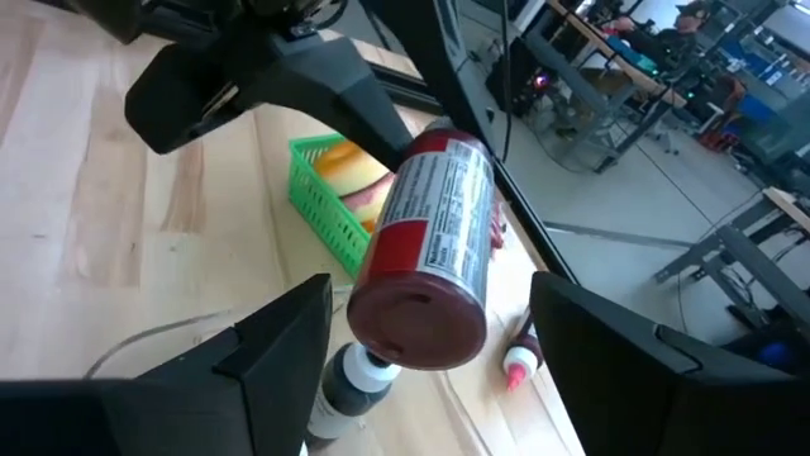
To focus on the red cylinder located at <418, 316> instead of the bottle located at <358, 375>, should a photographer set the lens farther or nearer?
nearer
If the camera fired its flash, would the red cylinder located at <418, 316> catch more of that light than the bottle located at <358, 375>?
yes
